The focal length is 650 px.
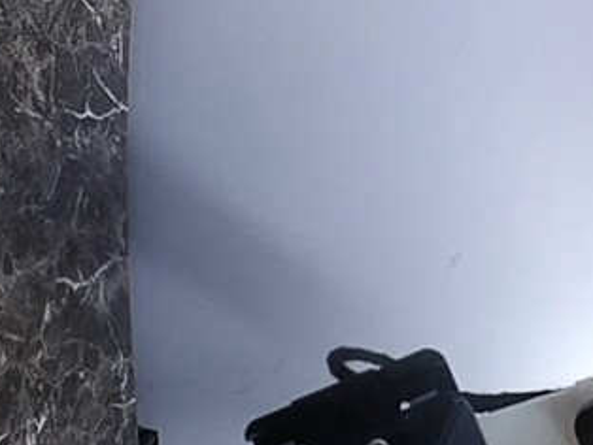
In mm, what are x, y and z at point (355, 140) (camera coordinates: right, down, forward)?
(73, -102, 799)

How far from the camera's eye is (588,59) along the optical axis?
0.782 metres

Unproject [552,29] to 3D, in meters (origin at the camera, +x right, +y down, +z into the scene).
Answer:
(0.333, -0.261, 0.787)

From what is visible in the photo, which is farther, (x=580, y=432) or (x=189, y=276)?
(x=189, y=276)

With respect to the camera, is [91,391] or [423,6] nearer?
[91,391]

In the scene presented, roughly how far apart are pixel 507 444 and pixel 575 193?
0.680 m

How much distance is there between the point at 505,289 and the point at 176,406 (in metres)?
0.447

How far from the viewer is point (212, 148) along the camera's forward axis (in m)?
0.809

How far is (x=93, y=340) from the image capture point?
2.011 feet

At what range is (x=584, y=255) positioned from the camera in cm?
77.4

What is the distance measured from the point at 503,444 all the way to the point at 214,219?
656mm

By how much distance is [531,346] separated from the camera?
77.6cm

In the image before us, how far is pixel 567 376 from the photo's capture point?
0.771 metres

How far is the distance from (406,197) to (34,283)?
464 millimetres

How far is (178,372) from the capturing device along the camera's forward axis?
31.77 inches

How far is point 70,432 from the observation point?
53.9 centimetres

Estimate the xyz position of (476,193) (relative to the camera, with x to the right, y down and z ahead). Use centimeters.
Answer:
(22.4, -3.8, 78.7)

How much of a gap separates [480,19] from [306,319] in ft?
1.464

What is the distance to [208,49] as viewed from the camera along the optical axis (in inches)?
32.06

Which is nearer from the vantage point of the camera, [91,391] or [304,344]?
[91,391]

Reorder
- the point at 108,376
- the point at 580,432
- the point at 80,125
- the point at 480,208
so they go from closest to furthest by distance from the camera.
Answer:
the point at 580,432
the point at 80,125
the point at 108,376
the point at 480,208

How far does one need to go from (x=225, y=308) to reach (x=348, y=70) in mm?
336

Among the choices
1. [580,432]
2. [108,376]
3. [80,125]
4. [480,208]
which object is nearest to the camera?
[580,432]
